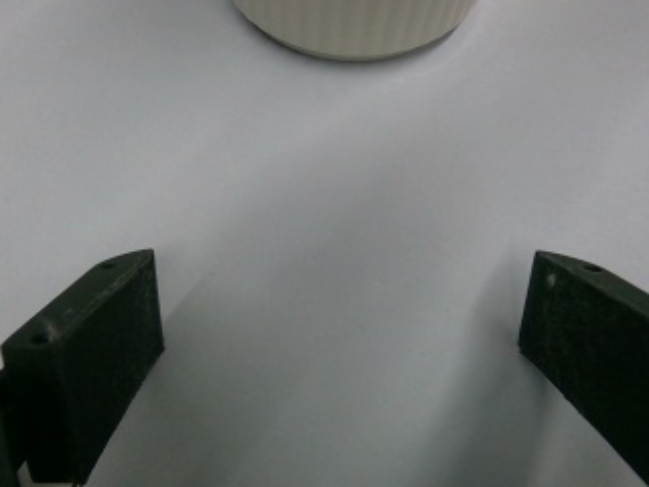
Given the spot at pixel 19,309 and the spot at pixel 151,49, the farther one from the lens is the spot at pixel 151,49.
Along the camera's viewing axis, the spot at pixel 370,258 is one hundred eleven millimetres out.
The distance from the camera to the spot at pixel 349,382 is ninety-eight millimetres.
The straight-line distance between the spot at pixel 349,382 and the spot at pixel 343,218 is forty-one millimetres.
